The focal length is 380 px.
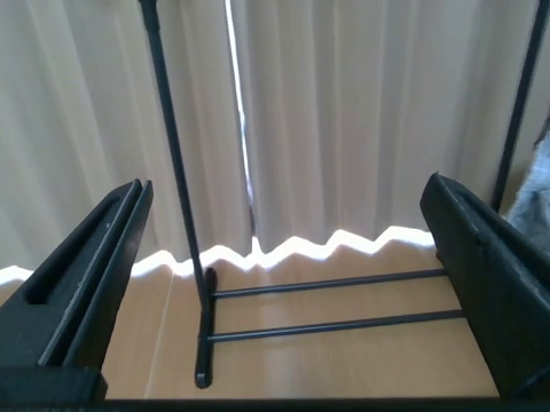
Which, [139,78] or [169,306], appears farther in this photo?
[169,306]

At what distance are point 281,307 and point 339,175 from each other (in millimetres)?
423

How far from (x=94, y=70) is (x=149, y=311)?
2.215ft

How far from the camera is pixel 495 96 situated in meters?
1.03

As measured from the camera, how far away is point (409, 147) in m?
1.11

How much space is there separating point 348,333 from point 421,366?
0.18m

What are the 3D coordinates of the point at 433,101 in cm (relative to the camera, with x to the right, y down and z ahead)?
(42.3, -28.3, 103.2)

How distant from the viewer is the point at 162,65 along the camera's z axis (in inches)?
26.90

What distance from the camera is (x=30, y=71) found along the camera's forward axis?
0.93m

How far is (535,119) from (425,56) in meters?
0.39

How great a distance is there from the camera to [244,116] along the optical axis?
1003 millimetres

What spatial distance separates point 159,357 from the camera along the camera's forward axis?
0.95 metres

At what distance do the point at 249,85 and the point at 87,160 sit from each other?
1.716ft

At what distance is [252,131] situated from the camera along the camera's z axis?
1.02m

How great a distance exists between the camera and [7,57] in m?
0.90

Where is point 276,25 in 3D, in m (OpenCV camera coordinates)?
(0.001, -0.442, 0.918)

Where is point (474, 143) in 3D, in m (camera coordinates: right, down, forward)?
(0.567, -0.179, 1.101)

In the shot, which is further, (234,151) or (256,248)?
(256,248)

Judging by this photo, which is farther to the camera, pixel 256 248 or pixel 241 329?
pixel 256 248

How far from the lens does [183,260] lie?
4.014 feet

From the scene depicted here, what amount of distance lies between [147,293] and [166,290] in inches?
2.35
